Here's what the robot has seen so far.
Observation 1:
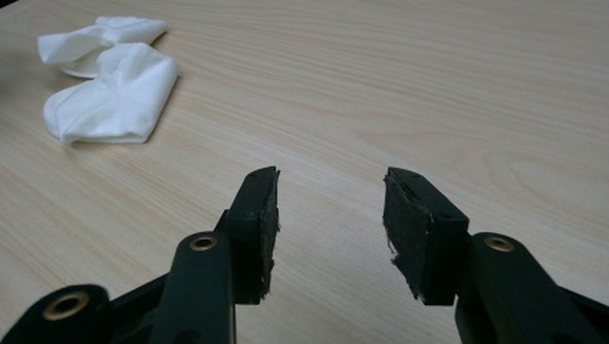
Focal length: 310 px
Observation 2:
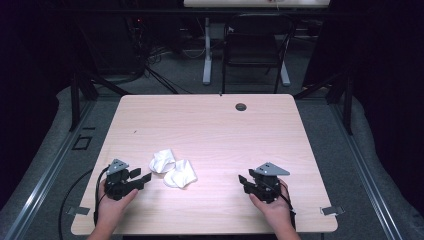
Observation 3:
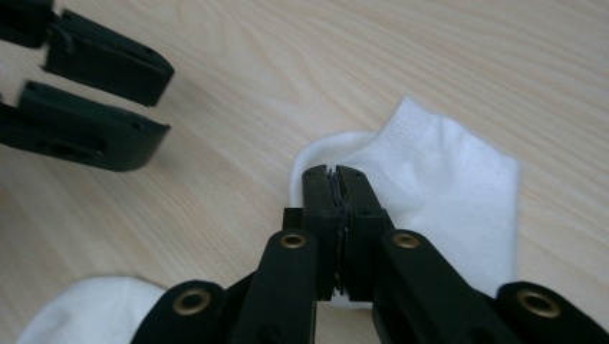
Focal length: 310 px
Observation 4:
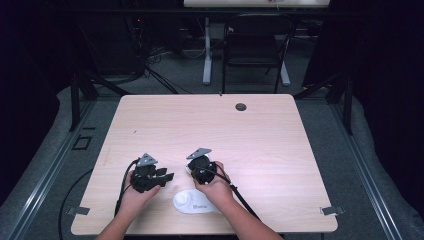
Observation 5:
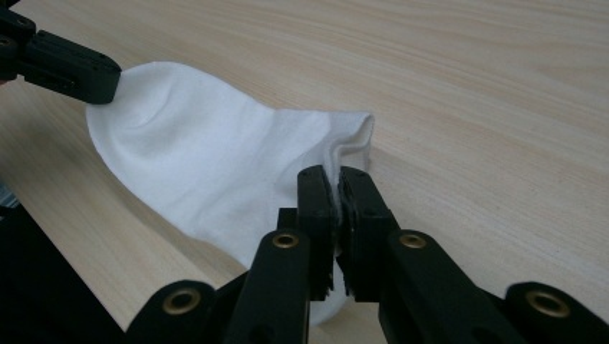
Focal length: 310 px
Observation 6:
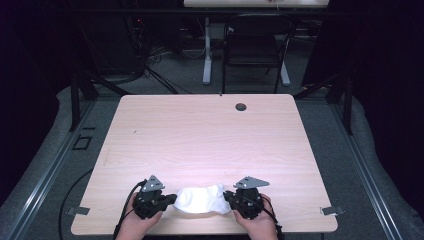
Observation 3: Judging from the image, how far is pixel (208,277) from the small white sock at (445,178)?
Approx. 10.3 cm
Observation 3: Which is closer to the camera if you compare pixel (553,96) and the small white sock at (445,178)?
The small white sock at (445,178)
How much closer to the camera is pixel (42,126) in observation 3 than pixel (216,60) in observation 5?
14.7 cm
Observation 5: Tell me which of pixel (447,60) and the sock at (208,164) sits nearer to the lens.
The sock at (208,164)
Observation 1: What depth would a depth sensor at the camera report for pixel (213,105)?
Approx. 23.9 cm
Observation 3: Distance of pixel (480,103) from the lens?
Approx. 17.0 cm
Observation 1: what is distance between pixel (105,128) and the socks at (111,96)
Approx. 2.8 cm
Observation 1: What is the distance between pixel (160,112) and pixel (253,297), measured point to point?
Approx. 19.9 cm
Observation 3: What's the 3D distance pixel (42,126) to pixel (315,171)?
Approx. 8.2 cm
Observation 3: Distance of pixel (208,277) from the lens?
Approx. 13.1 cm
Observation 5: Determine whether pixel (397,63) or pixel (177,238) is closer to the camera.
Pixel (177,238)
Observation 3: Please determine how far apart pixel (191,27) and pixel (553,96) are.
Approx. 21.7 cm
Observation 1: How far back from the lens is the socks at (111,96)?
Approx. 23.1 cm
